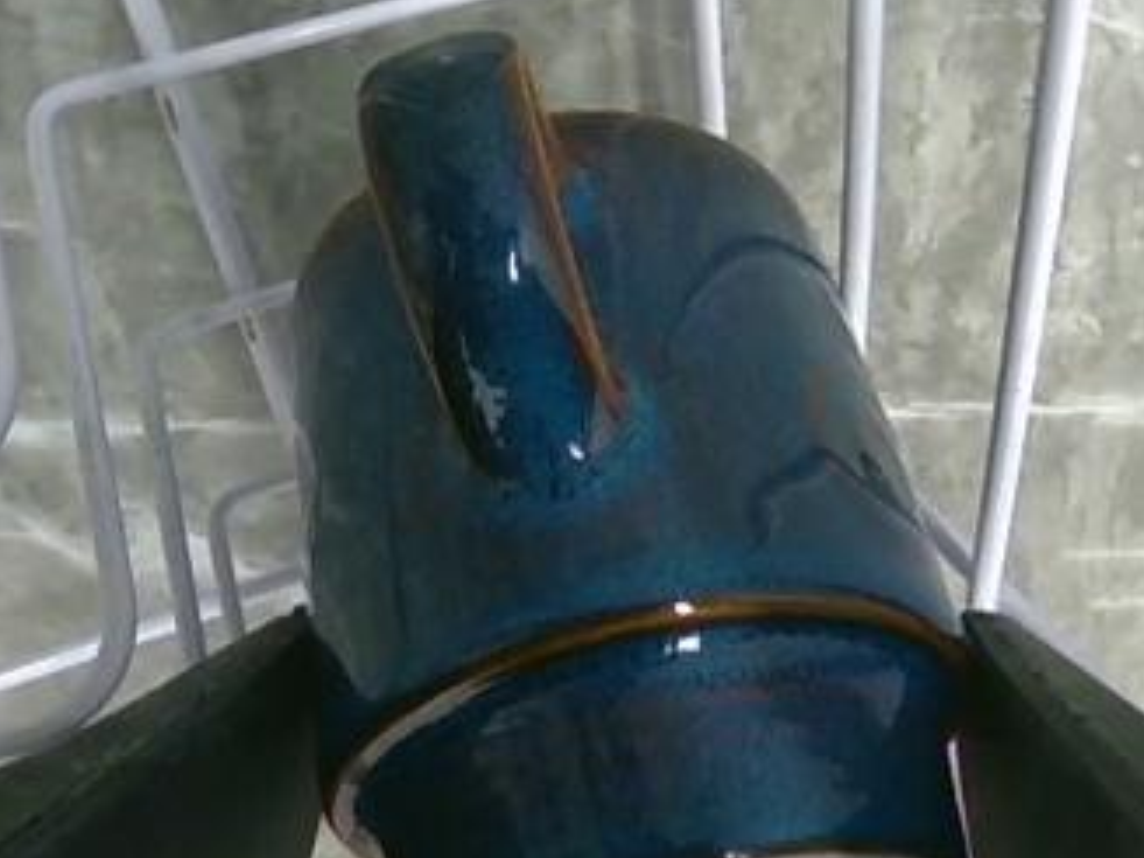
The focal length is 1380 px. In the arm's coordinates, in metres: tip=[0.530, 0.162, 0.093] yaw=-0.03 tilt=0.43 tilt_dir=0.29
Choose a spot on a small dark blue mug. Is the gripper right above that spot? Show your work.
Small dark blue mug: pixel (638, 625)
Going straight down, the gripper lands at: (635, 640)
Offset right in the picture: about -0.007 m
Offset up in the picture: about 0.029 m
Picture right, in the arm's axes = (cos(yaw), sin(yaw)) = (cos(-0.03), sin(-0.03)) = (1.000, -0.030)
Picture up, in the arm's axes = (-sin(yaw), cos(yaw)) = (0.030, 1.000)
Move = offset right * picture right + offset up * picture up = -0.007 * (1.000, -0.030) + 0.029 * (0.030, 1.000) = (-0.006, 0.029) m
Goal = tip + move = (0.530, 0.162) + (-0.006, 0.029) = (0.524, 0.191) m
Length of the move = sqrt((-0.006)^2 + 0.029^2) = 0.030 m
Lined up (within 0.02 m)? 0.030 >= 0.02, so no
